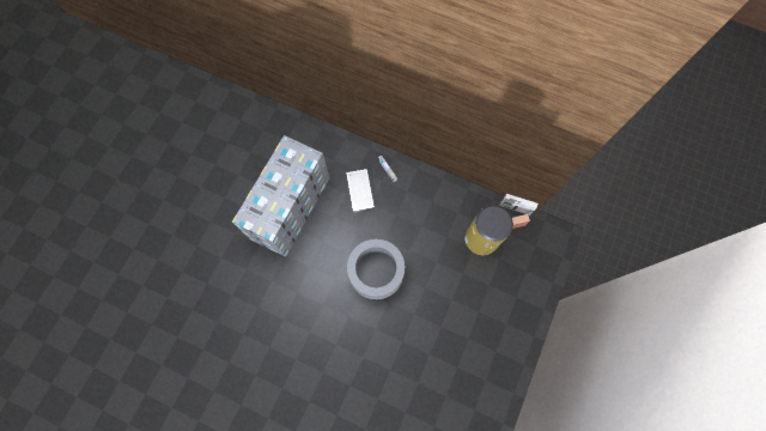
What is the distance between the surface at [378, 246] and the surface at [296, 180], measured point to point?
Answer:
About 0.19 m
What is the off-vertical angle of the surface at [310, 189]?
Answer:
About 0 deg
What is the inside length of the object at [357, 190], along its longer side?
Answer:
About 0.07 m
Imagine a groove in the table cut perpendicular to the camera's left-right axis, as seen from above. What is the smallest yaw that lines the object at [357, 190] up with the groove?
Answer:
About 11 deg
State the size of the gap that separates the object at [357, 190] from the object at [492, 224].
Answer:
About 0.19 m
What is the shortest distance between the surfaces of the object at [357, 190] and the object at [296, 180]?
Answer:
About 0.04 m
